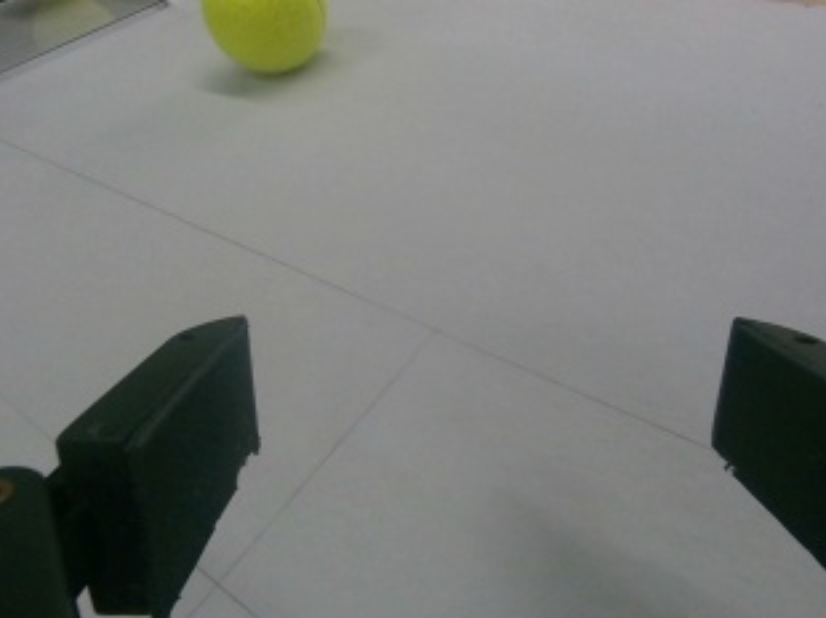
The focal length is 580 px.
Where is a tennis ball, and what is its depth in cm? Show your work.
Position in the image: (267, 33)
Opposite edges: (214, 37), (321, 37)
Apparent size = 321 - 214 = 107 px
Actual size ~ 5.5 cm
Depth = focal length * actual size / apparent size = 580 * 5.5 / 107 = 29.8 cm
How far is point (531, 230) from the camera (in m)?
0.214
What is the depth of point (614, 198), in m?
0.221
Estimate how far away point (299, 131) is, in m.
0.283
